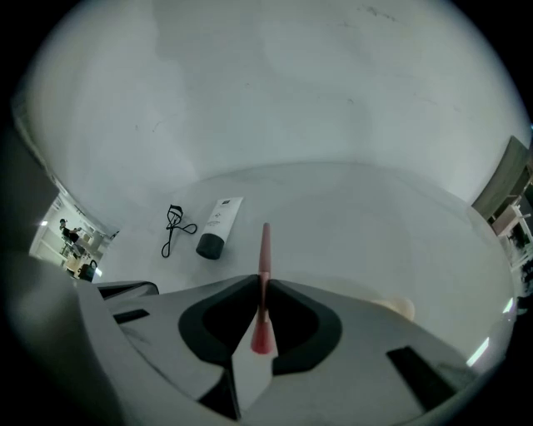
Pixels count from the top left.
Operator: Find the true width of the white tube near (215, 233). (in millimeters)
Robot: 36 millimeters
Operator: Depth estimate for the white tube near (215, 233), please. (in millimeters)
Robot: 156 millimeters
